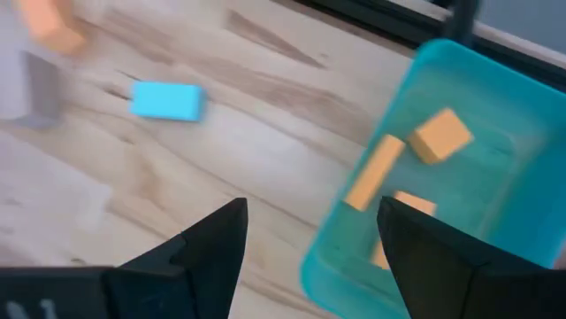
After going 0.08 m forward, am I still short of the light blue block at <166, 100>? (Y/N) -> Y
